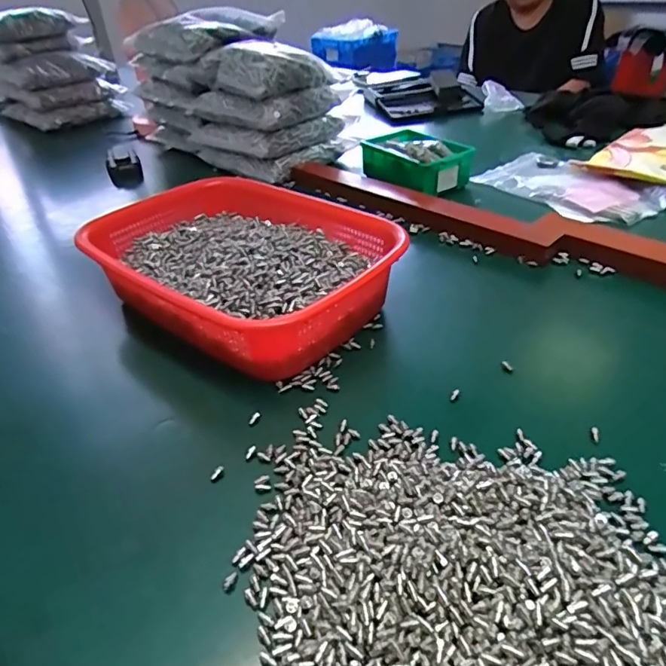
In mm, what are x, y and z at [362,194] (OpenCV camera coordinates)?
(41, -190, 687)

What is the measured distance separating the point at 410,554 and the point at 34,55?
4.034 feet

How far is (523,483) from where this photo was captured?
0.995 ft

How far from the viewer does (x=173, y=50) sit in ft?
2.41

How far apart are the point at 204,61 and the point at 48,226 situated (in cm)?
32.6

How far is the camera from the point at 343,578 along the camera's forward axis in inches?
10.32

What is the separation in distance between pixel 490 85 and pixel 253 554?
1057mm

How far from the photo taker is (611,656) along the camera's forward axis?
0.22 metres

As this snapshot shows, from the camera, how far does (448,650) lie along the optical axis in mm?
235

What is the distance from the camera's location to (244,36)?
0.78m

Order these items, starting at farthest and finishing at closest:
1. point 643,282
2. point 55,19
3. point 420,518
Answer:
point 55,19
point 643,282
point 420,518

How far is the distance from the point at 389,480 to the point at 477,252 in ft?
1.09

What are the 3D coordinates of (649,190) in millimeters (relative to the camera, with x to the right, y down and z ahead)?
(409, -185, 646)

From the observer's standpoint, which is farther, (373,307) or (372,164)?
(372,164)

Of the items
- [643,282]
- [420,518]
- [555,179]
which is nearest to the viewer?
[420,518]

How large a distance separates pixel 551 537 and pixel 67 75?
1186 millimetres

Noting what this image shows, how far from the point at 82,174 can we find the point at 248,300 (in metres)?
0.94

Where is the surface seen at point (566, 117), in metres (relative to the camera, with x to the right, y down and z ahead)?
(0.421, -0.388, 0.899)

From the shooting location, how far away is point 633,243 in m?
0.51

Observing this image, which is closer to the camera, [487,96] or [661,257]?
[661,257]

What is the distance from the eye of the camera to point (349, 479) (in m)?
0.32

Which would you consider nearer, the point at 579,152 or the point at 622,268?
the point at 622,268

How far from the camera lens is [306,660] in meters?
0.24
